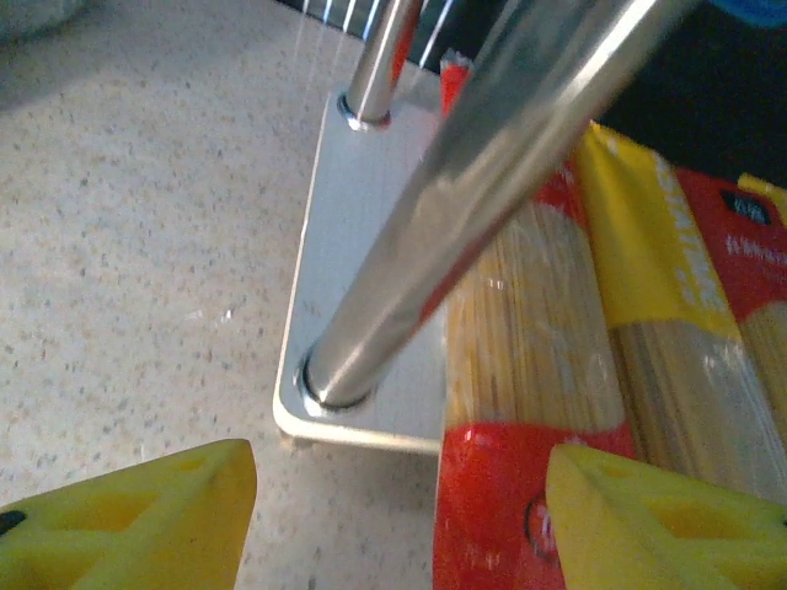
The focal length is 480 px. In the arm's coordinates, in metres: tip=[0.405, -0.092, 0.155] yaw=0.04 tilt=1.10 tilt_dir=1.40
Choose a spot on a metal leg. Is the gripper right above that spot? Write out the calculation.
Metal leg: pixel (561, 55)
Where the gripper would land: (272, 545)
Offset right in the picture ≈ -0.003 m
Offset up in the picture ≈ 0.038 m
Picture right, in the arm's axes = (cos(yaw), sin(yaw)) = (cos(0.04), sin(0.04)) = (0.999, 0.040)
Picture up, in the arm's axes = (-sin(yaw), cos(yaw)) = (-0.040, 0.999)
Move = offset right × picture right + offset up × picture up = -0.003 × (0.999, 0.040) + 0.038 × (-0.040, 0.999) = (-0.005, 0.038) m
Target = tip + move = (0.405, -0.092) + (-0.005, 0.038) = (0.400, -0.054) m
Distance to move = √((-0.005)² + 0.038²) = 0.038 m
Lined up (within 0.02 m)? 0.038 ≥ 0.02, so no
